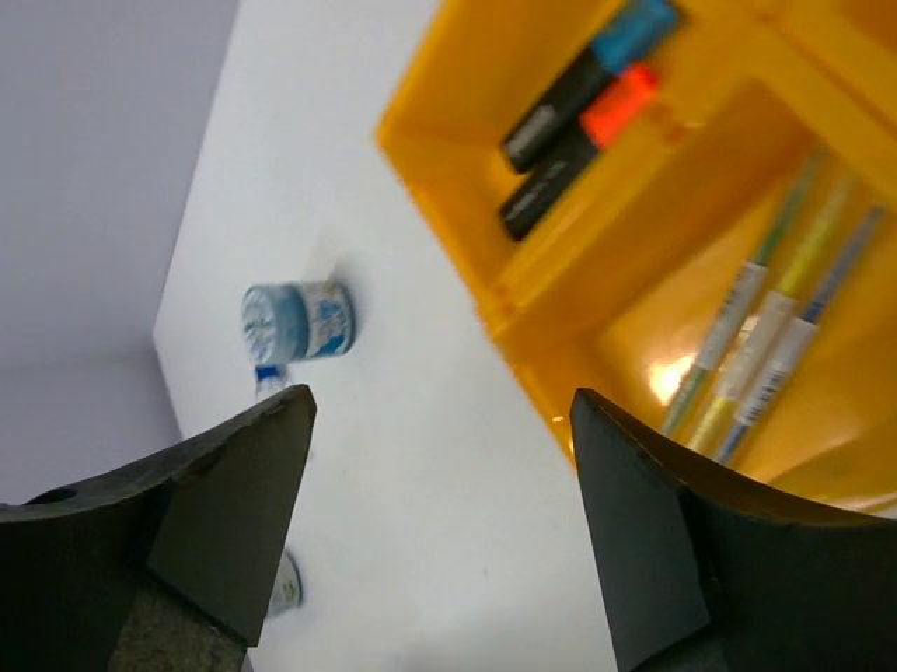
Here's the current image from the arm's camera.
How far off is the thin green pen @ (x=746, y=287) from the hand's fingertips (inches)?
approx. 5.6 in
